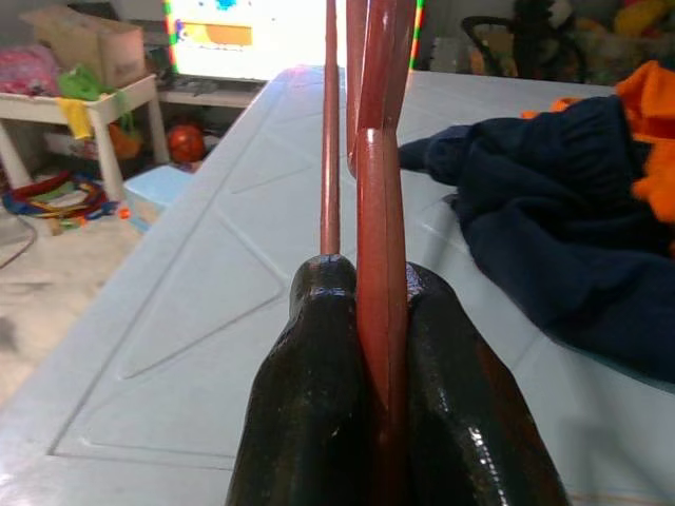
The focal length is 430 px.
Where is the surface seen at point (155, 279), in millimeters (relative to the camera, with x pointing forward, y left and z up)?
(238, 104, -15)

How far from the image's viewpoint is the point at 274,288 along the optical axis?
0.240m

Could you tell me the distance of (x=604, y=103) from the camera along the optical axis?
0.882 feet

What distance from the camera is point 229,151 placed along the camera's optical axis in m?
0.404

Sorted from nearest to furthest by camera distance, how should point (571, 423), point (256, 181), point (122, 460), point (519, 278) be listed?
point (122, 460), point (571, 423), point (519, 278), point (256, 181)

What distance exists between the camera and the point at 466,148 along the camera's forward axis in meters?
0.307

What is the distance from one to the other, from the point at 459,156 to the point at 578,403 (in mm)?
183

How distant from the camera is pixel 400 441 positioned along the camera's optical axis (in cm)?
6.2

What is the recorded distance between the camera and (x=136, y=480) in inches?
5.81

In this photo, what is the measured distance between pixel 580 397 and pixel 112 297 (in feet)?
0.766

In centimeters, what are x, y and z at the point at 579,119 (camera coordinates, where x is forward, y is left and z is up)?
(27.4, -15.1, 8.5)

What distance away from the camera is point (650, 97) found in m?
0.258

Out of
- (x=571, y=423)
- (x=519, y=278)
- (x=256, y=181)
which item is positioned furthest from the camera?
(x=256, y=181)

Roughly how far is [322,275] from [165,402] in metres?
0.128

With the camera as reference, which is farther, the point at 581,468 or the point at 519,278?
the point at 519,278

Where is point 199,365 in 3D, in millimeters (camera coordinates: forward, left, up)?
(192, 64, -50)

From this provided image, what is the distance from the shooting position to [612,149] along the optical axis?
0.839ft

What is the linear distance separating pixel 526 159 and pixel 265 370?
10.12 inches

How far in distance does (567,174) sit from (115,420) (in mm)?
268

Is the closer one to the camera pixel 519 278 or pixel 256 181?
pixel 519 278

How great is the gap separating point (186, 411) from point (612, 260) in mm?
217

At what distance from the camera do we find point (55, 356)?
18.9 cm

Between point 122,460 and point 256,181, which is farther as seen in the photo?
point 256,181
